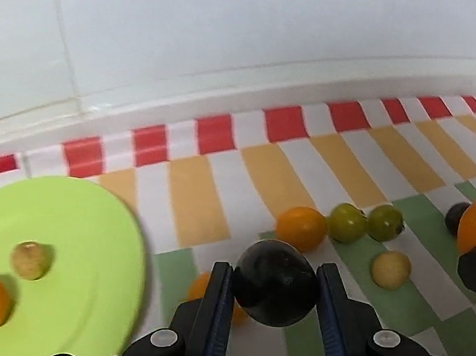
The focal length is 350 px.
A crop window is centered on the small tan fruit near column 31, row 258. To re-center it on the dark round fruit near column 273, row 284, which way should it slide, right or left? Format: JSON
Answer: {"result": "right"}
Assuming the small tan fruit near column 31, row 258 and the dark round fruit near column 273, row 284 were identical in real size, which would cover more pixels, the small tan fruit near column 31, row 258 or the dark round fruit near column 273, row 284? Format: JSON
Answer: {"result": "the dark round fruit"}
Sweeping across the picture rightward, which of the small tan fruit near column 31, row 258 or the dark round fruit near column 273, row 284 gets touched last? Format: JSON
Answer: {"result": "the dark round fruit"}
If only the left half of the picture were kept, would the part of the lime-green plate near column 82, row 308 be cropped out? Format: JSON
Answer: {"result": "no"}
